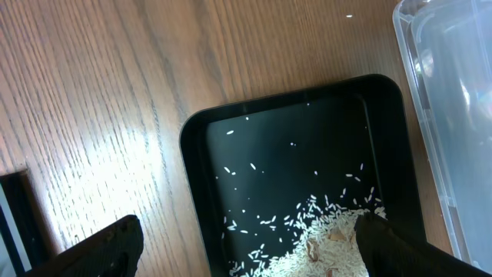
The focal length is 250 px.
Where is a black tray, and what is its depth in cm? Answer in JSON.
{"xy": [340, 119], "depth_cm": 24.5}
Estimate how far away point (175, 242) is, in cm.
24.3
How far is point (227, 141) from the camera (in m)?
0.236
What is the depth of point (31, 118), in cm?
22.3
